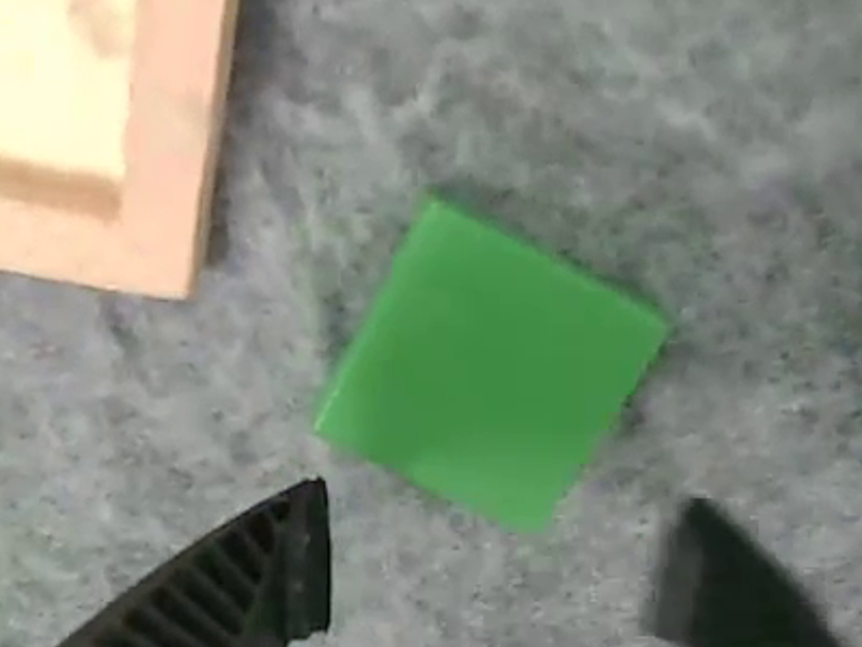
Query: How wide should I open the fingers to get around the green square at pixel x=481, y=380?
Result: Maybe 3.5 cm.
